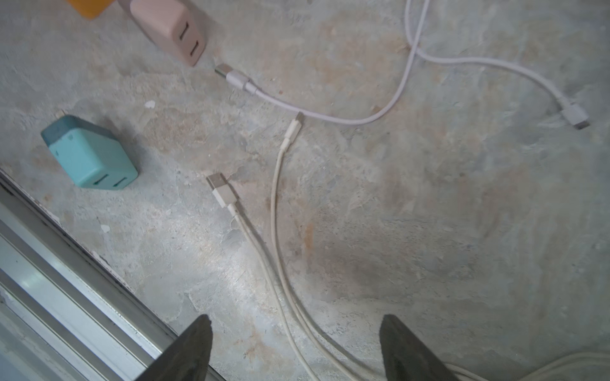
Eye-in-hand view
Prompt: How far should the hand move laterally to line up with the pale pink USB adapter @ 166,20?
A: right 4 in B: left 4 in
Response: B

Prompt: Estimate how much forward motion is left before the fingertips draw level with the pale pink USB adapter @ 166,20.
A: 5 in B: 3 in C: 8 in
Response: A

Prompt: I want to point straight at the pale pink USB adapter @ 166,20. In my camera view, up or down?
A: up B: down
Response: A

